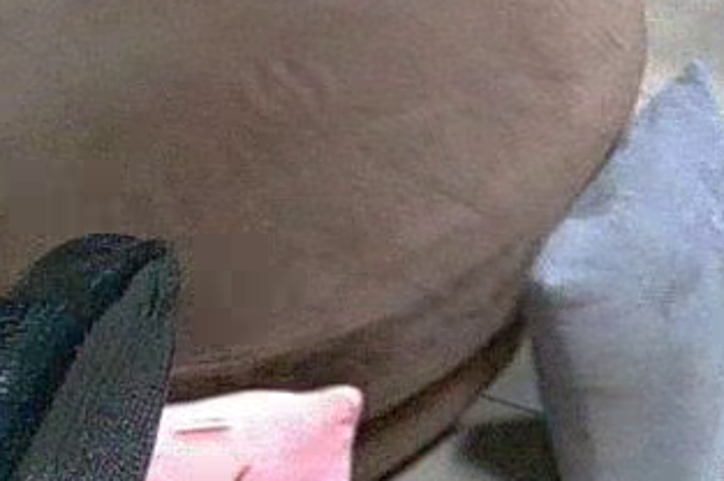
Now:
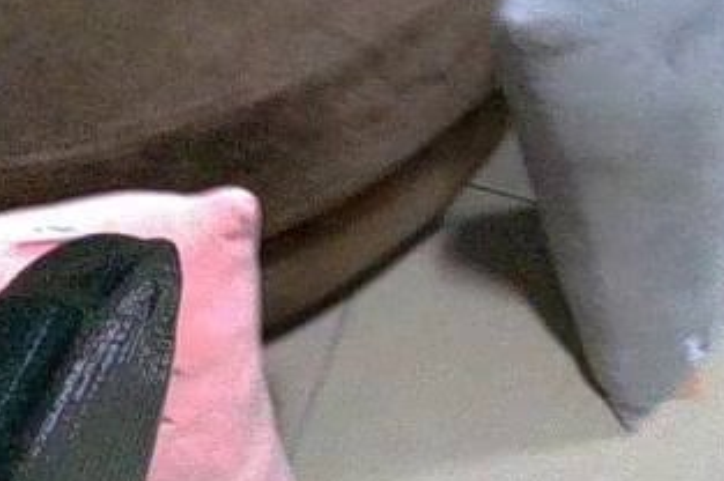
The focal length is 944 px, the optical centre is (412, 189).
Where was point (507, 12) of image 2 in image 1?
[540, 273]
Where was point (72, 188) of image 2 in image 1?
[204, 396]
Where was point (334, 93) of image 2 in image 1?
[403, 327]
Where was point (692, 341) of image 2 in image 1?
out of view
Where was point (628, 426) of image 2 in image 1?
out of view
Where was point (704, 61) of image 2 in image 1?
[688, 314]
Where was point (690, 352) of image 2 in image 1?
out of view
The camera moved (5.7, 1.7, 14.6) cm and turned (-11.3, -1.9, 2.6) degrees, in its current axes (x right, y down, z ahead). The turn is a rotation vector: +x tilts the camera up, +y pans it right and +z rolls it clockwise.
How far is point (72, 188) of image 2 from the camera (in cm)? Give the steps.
Match in image 1: (204, 396)
Lens distortion: small
Without the rotation = (204, 396) rotated by (11.3, 1.9, -2.6) degrees = (246, 214)
Parallax in x = 246 − 72 = 174 px
Pixels from centre = 246 − 412 = -166 px
Depth = (focal length × move right − pixels from centre × move ahead) ÷ parallax = (944 × 5.7 − (-166) × 14.6) ÷ 174 = (5380.8 − (-2423.6)) ÷ 174 = 7804.4 ÷ 174 = 44.9 cm
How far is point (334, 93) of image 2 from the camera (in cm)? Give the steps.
Match in image 1: (403, 327)
Lens distortion: small
Without the rotation = (403, 327) rotated by (11.3, 1.9, -2.6) degrees = (436, 139)
Parallax in x = 436 − 334 = 102 px
Pixels from centre = 436 − 412 = 24 px
Depth = (focal length × move right − pixels from centre × move ahead) ÷ parallax = (944 × 5.7 − 24 × 14.6) ÷ 102 = (5380.8 − 350.4) ÷ 102 = 5030.4 ÷ 102 = 49.3 cm
